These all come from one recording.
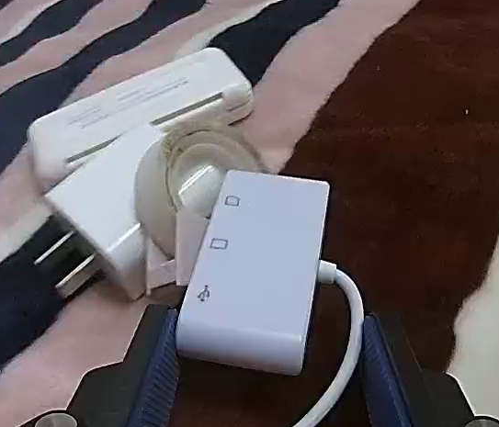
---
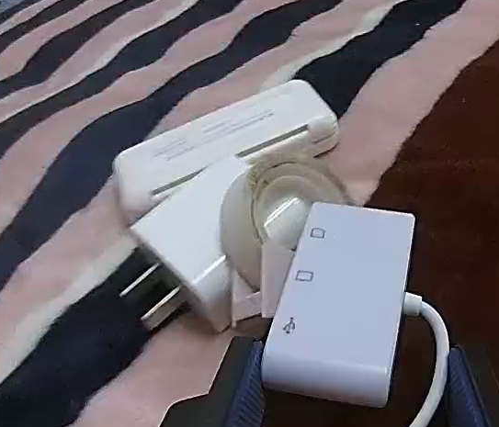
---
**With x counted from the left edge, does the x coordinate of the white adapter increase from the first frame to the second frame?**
yes

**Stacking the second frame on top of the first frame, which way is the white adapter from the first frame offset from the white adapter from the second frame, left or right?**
left

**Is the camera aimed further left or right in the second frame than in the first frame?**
left

